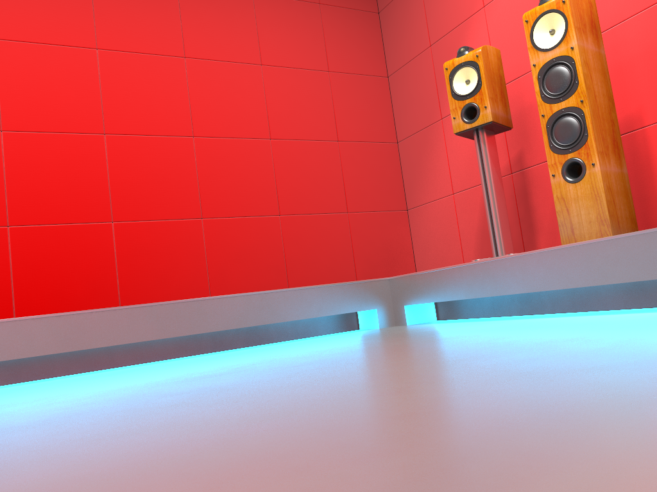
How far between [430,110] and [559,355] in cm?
294

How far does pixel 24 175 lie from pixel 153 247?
0.74 metres

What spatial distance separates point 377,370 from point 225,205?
241cm

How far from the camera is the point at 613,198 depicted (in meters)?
2.17

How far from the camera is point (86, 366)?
2400mm

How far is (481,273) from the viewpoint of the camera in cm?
236

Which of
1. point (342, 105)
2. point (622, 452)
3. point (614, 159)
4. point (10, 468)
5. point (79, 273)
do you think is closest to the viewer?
point (622, 452)

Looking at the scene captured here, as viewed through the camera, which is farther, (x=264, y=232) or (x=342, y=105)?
(x=342, y=105)

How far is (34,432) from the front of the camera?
0.96 m

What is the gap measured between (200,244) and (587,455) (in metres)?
3.03

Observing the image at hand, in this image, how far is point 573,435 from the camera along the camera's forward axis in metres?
0.53

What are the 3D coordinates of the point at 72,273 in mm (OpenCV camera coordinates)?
(-1340, 143, 2983)

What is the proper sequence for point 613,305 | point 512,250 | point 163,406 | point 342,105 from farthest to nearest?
point 342,105 → point 512,250 → point 613,305 → point 163,406

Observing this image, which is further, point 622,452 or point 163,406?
point 163,406

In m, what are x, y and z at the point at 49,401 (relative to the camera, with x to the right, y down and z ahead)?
(-0.70, 0.39, 1.43)

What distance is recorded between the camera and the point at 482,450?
1.70 ft

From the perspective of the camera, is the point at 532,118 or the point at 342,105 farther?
the point at 342,105

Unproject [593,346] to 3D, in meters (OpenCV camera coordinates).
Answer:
(0.53, 0.20, 1.14)

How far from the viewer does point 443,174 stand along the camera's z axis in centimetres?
371

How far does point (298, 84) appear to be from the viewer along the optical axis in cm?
381

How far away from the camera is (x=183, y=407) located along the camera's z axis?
103cm

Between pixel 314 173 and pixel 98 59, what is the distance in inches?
57.0

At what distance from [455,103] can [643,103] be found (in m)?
0.82
